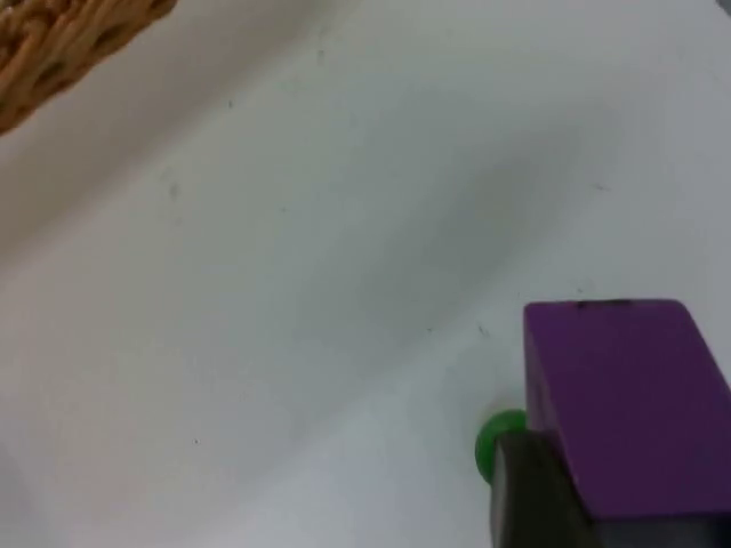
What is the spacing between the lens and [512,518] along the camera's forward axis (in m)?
0.09

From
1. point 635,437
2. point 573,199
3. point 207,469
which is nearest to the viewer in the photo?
point 635,437

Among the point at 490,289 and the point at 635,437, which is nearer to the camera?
the point at 635,437

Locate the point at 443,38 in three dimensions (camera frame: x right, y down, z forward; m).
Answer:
(0.047, -0.152, 0.416)

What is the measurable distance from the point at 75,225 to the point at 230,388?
124 mm

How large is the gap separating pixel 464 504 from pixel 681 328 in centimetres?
28.6

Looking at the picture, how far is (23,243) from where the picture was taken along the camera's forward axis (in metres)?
0.38

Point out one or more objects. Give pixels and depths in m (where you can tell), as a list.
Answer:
- purple block (623, 404): 0.101 m
- green ball (490, 437)
- white desk (344, 287): 0.390 m

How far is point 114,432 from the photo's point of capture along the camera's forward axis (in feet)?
1.22

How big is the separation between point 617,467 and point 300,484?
11.75 inches

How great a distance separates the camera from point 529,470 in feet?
0.32

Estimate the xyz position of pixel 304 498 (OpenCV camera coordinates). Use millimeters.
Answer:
(-32, 109, 372)

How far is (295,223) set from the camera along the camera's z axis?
0.39 m

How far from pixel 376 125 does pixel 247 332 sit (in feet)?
0.46

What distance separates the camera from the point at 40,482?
36.5 cm

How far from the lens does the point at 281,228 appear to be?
39.3 cm

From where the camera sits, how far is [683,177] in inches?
16.34

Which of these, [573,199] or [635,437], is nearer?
[635,437]
